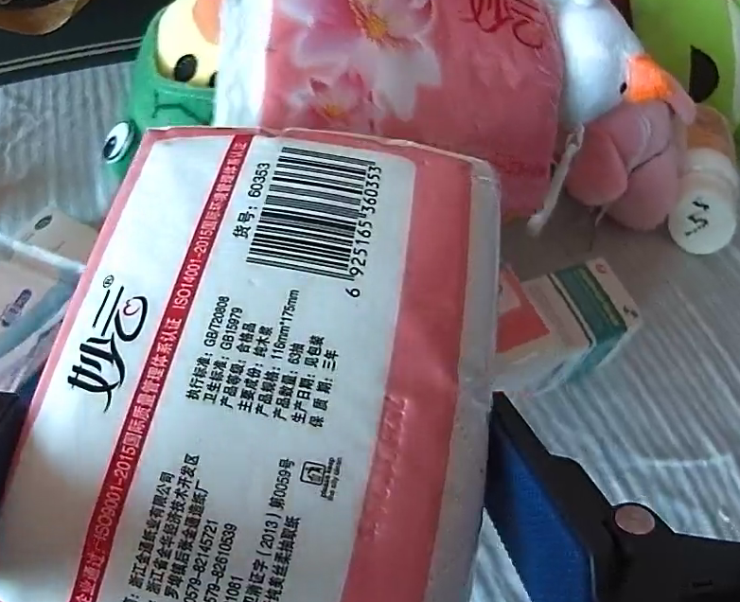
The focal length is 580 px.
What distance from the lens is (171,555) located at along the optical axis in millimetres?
82

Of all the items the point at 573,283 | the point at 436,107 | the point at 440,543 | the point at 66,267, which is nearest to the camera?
the point at 440,543

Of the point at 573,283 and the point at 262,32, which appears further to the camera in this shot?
the point at 573,283

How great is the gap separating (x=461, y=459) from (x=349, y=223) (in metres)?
0.048

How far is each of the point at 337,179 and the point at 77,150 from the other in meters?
0.232

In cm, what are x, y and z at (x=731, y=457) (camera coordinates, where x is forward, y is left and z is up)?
(24.1, -18.1, -8.0)

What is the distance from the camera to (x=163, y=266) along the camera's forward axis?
0.340 feet

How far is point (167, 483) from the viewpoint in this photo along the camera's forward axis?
0.285 ft

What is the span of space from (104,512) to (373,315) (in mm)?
57

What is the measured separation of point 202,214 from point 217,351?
29 mm

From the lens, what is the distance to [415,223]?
11.3 cm

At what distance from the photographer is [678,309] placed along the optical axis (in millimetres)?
292

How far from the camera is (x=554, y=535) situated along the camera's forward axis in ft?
0.272

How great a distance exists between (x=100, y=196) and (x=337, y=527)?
0.776ft

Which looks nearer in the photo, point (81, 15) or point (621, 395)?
point (621, 395)

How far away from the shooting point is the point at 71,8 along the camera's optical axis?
271 mm

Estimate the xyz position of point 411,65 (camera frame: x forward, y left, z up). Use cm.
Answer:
(15.8, -1.4, 6.6)

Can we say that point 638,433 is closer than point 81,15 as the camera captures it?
Yes

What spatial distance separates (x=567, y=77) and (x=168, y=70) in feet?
0.523

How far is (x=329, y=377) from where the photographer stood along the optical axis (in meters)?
0.098

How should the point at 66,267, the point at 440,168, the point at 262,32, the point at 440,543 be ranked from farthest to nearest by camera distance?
the point at 66,267
the point at 262,32
the point at 440,168
the point at 440,543

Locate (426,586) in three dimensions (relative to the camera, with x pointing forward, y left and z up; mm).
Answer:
(86, -11, -46)

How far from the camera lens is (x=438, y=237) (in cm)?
11.3
